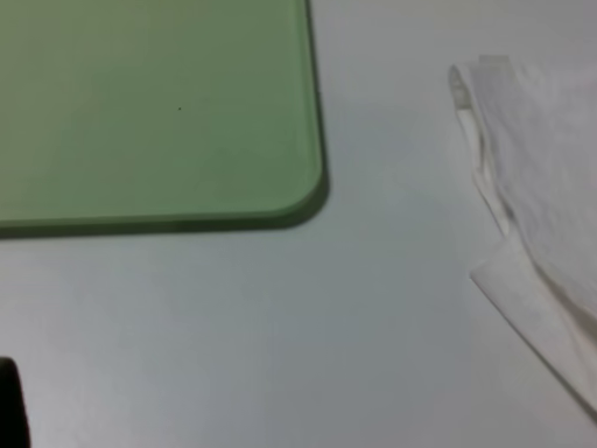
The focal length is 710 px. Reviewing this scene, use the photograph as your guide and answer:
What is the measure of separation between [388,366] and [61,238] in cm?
19.6

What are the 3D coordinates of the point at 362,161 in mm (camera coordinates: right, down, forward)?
(39, -38, 437)

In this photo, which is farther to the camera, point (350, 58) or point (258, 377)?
point (350, 58)

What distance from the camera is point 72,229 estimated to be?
406 millimetres

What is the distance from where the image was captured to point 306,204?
1.376ft

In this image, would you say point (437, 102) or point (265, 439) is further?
point (437, 102)

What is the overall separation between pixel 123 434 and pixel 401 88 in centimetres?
27.5

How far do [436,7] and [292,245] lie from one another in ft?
0.731

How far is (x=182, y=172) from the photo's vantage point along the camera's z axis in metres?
0.429

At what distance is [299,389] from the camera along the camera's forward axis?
1.195 ft

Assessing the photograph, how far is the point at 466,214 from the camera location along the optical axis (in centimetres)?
41.8

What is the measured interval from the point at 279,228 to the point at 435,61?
0.554 feet

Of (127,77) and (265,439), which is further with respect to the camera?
(127,77)

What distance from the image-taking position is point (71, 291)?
386 millimetres

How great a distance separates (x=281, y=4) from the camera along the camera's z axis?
20.00 inches

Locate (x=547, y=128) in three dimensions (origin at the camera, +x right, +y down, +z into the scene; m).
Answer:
(0.156, -0.060, 0.451)

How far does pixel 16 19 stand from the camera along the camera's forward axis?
48.8 centimetres

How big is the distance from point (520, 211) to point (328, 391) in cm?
15.4

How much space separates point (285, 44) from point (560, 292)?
24.0cm

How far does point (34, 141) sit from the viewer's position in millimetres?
435

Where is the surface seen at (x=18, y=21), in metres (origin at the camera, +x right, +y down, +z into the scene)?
(-0.193, -0.139, 0.487)
